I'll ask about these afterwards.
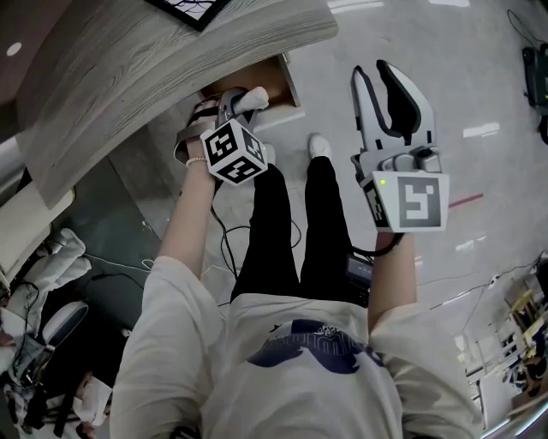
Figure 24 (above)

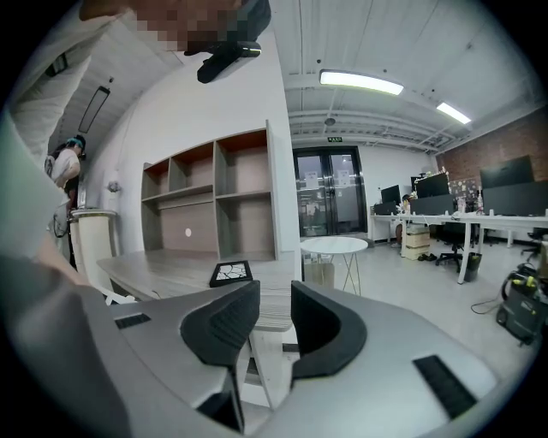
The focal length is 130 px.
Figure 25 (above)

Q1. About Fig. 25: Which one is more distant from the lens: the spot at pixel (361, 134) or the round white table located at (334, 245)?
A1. The spot at pixel (361, 134).

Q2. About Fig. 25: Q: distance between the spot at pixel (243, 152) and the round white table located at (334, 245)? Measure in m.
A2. 0.83 m.

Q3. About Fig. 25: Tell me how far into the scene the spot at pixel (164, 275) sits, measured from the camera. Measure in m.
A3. 0.33 m.

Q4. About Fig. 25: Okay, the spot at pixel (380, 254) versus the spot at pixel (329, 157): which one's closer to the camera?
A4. The spot at pixel (380, 254).

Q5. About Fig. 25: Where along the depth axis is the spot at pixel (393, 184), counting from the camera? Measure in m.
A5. 2.81 m.

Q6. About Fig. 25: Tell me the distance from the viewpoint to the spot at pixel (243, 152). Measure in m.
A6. 0.65 m.

